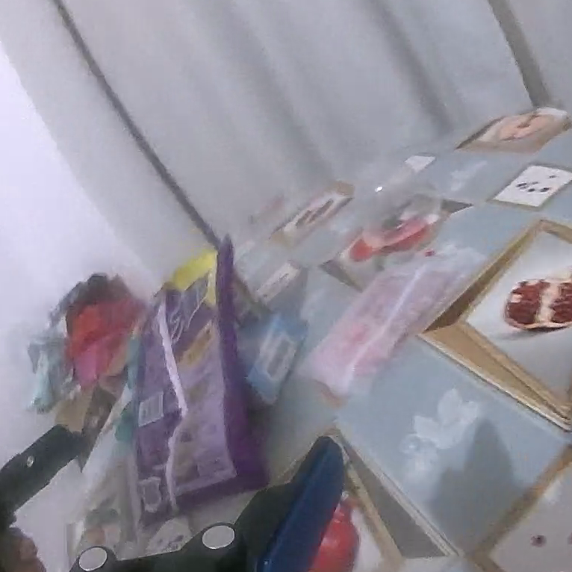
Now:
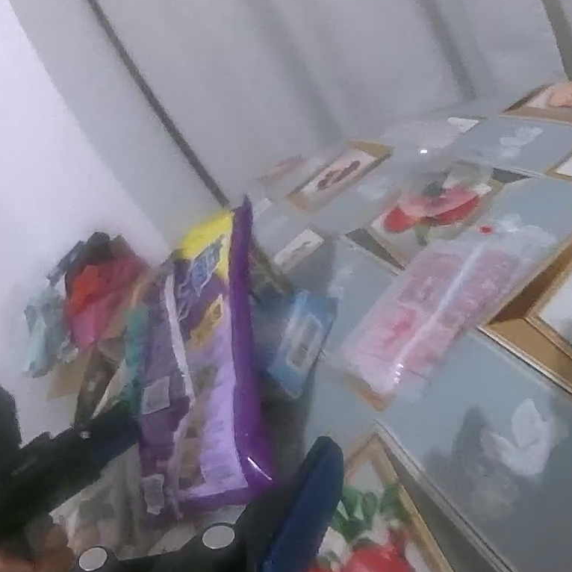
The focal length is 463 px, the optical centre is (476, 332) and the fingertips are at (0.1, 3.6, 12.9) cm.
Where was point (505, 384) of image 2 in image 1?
[435, 377]
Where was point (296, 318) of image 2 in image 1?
[270, 336]
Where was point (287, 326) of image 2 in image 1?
[263, 343]
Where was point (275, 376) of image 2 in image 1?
[253, 385]
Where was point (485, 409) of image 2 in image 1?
[418, 398]
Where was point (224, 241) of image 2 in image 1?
[211, 274]
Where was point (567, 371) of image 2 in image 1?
[485, 364]
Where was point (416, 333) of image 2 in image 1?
[368, 342]
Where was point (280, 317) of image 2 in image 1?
[257, 335]
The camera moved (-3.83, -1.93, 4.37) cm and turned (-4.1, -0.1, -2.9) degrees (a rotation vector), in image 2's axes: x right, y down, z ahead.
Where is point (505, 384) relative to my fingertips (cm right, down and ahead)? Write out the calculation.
Match in image 1: (435, 377)
Lens distortion: small
With the camera's turn undone = (435, 377) rotated by (4.1, 0.1, 2.9) degrees = (435, 342)
Shift in x = 435 - 505 = -70 px
Pixels from centre = 435 - 476 = -41 px
Depth = (focal length * move right - pixels from centre * move ahead) / shift = (463 * (-3.83) - (-41) * 4.37) / (-70) = (-1773.29 - (-179.17)) / (-70) = -1594.12 / (-70) = 22.8 cm
Right of the camera = (x - centre x) * depth / focal length = (505 - 476) * 22.8 / 463 = 1.4 cm
Down from the camera = (y - centre y) * depth / focal length = (384 - 332) * 22.8 / 463 = 2.6 cm
From the fingertips = (right, down, depth) - fingertips = (1.4, 2.6, 22.8) - (0.1, 3.6, 12.9) = (1.3, -1.0, 9.9) cm
If I closed now, would that point be between the fingertips? no
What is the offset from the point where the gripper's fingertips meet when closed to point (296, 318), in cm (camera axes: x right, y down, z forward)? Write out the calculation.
Match in image 1: (270, 336)
Lens distortion: significant, but it mostly cancels in the depth
With the camera's turn undone = (270, 336) rotated by (4.1, 0.1, 2.9) degrees = (271, 292)
Shift in y = 292 - 318 = -26 px
Pixels from centre = 292 - 332 = -40 px
Depth = (focal length * move down - pixels from centre * move ahead) / shift = (463 * (-1.93) - (-40) * 4.37) / (-26) = (-893.59 - (-174.8)) / (-26) = -718.79 / (-26) = 27.6 cm
Right of the camera ≈ -11.4 cm
Down from the camera ≈ -0.9 cm
From the fingertips = (right, down, depth) - fingertips = (-11.4, -0.9, 27.6) - (0.1, 3.6, 12.9) = (-11.5, -4.5, 14.7) cm
If I closed now, would that point be between the fingertips? no
